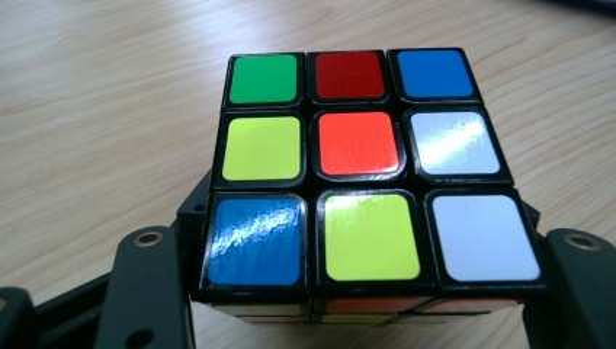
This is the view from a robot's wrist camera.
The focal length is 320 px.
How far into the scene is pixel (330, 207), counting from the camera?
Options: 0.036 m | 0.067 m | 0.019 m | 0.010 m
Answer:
0.067 m
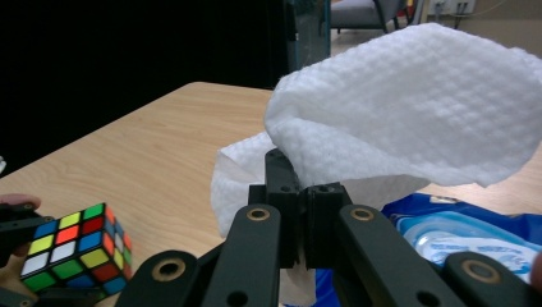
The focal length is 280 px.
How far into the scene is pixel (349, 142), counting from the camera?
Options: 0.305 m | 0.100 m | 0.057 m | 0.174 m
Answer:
0.100 m
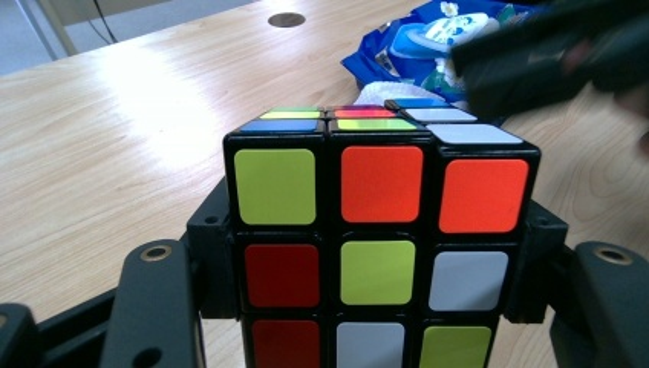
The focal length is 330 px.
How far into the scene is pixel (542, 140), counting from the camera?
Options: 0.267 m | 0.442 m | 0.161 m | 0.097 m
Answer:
0.267 m
